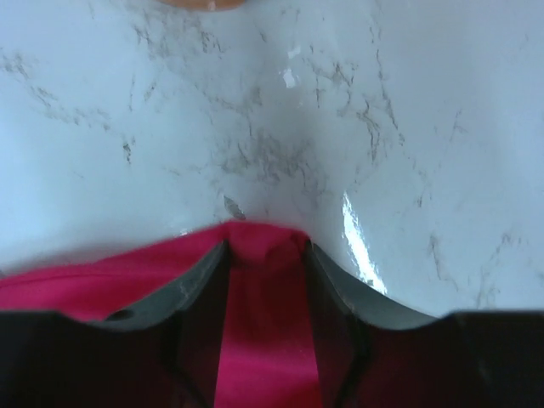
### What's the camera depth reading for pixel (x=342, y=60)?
14.0 centimetres

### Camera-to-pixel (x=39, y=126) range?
15.3 centimetres

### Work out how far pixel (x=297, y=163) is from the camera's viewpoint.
14.8 centimetres

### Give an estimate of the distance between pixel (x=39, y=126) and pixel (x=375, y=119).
15.3 centimetres

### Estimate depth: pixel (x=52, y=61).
14.8 centimetres

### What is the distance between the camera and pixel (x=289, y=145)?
14.7 centimetres

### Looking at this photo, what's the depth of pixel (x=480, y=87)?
13.8 centimetres

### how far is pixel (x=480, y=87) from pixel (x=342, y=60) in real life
5.9 centimetres

